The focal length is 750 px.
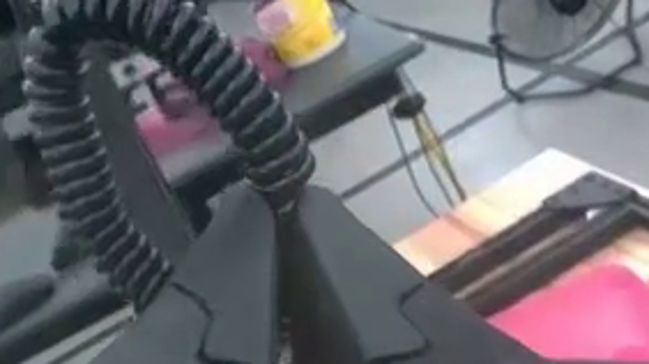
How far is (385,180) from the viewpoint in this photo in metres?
2.898

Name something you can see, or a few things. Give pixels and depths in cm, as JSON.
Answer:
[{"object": "black spring keychain", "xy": [254, 116], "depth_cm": 9.9}]

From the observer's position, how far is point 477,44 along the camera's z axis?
3.628 m

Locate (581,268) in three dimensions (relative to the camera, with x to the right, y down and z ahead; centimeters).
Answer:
(21.8, 7.2, 70.7)

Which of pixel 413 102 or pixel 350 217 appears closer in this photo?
pixel 350 217

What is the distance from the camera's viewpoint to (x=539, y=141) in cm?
268.2

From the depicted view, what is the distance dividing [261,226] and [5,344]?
0.970 m

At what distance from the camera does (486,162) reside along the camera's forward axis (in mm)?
2722

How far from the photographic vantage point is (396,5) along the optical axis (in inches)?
188.84

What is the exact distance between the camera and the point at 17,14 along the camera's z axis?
295mm

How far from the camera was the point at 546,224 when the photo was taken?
0.757 meters

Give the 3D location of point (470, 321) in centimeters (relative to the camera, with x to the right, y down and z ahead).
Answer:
(1.3, 1.2, 7.3)

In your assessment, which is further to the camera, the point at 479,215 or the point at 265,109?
the point at 479,215

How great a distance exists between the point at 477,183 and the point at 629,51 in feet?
2.756

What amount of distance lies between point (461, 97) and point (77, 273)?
2446 millimetres

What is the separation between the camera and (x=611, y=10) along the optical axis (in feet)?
9.135

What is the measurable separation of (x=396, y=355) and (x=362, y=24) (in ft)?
3.520

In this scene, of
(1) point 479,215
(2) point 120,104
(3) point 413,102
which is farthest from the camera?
(3) point 413,102
